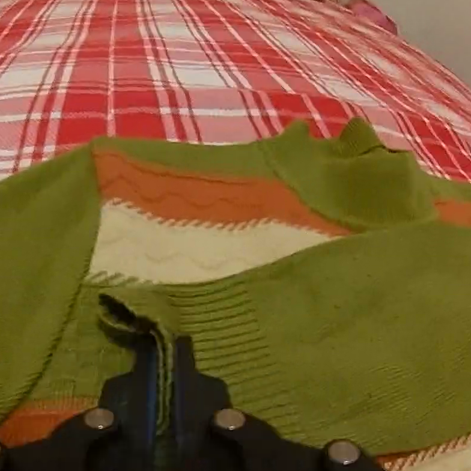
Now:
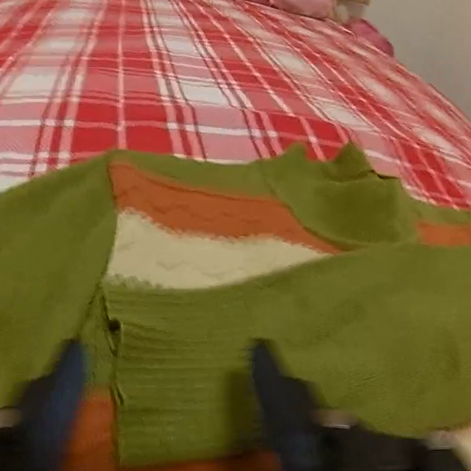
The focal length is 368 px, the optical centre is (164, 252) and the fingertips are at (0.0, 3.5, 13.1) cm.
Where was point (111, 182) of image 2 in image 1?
[95, 172]
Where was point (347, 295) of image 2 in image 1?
[361, 282]
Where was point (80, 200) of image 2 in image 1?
[62, 194]
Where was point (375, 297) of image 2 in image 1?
[392, 284]
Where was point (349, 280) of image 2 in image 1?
[362, 266]
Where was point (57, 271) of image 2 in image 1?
[37, 272]
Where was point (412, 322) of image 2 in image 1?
[434, 308]
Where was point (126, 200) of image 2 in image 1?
[112, 191]
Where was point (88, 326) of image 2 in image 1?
[68, 331]
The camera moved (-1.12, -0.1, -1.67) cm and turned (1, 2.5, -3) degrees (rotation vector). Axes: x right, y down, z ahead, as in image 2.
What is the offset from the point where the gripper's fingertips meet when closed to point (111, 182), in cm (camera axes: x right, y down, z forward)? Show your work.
Match in image 1: (95, 172)
Lens distortion: small
Corrected for the turn = (95, 172) rotated by (-1, -2.5, 3) degrees = (83, 174)
Parallax in x = 83 - 111 = -28 px
Pixels from centre = 83 - 164 = -81 px
Depth = (focal length * move right - pixels from centre * move ahead) / parallax = (368 * (-1.12) - (-81) * (-1.67)) / (-28) = (-412.16 - 135.27) / (-28) = -547.43 / (-28) = 19.6 cm
Right of the camera = (x - centre x) * depth / focal length = (111 - 164) * 19.6 / 368 = -2.8 cm
Down from the camera = (y - centre y) * depth / focal length = (182 - 252) * 19.6 / 368 = -3.7 cm
Offset = (right, down, depth) - fingertips = (-2.8, -3.7, 19.6) - (0.0, 3.5, 13.1) = (-2.8, -7.2, 6.5) cm
If I closed now, would that point be between the fingertips? no
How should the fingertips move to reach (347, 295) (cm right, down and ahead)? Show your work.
Match in image 1: (361, 282)
Lens distortion: too large to triangulate
Depth: about 16.2 cm
Right of the camera: about 8.9 cm
Down from the camera: about 2.1 cm
Offset = (right, down, depth) - fingertips = (8.9, 2.1, 16.2) - (0.0, 3.5, 13.1) = (8.9, -1.4, 3.1) cm
If I closed now, would that point be between the fingertips? no
